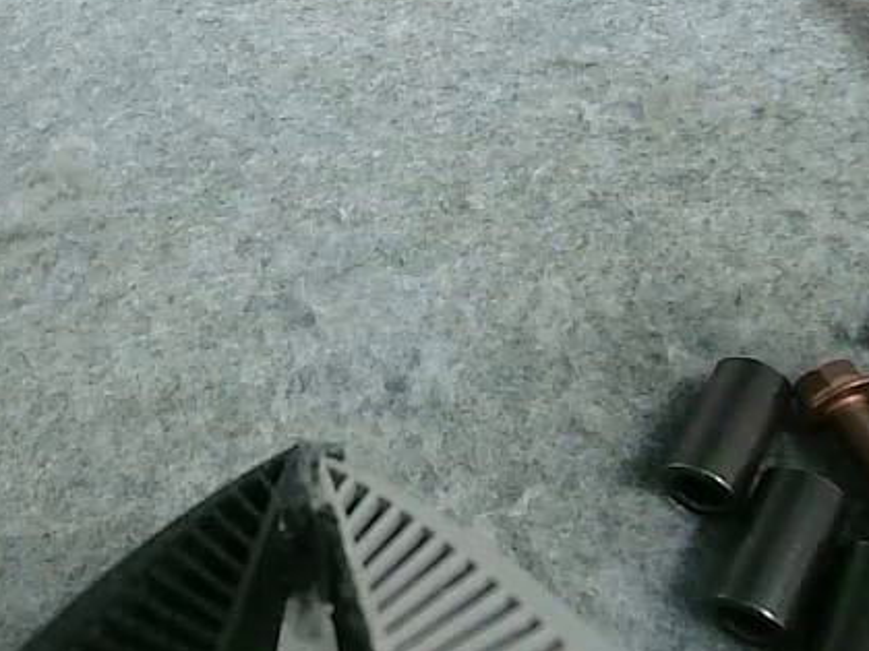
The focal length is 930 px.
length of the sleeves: 1.4 in.
